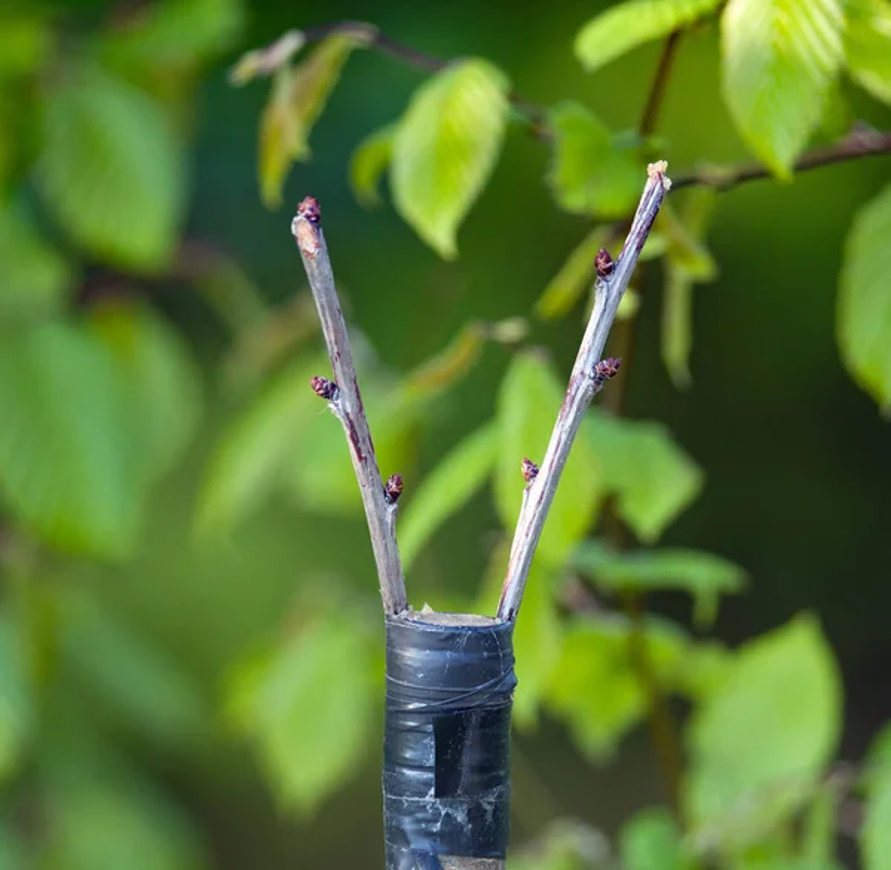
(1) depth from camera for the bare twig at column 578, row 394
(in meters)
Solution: 0.391 meters.
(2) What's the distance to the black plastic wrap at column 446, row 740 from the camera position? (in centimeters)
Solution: 39.6 centimeters.
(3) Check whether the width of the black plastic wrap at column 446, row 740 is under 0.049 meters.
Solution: Yes.
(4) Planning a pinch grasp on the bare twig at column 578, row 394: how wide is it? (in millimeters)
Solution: 5 millimeters.
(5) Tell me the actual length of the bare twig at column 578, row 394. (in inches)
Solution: 3.8 inches.
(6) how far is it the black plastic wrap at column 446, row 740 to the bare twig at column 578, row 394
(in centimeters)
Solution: 7.5 centimeters.
